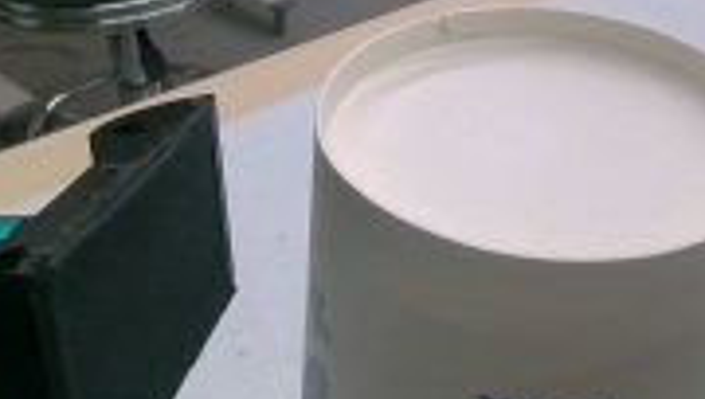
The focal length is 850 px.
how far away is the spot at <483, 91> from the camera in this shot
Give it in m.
It's 0.122 meters away.
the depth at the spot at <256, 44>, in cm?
It's roughly 180.6 centimeters from the lens.
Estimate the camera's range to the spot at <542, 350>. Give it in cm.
9.3 centimeters from the camera.
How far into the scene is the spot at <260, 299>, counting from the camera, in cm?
Approximately 33.9 centimeters.
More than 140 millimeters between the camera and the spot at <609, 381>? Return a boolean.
false
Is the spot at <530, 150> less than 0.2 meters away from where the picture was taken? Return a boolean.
true
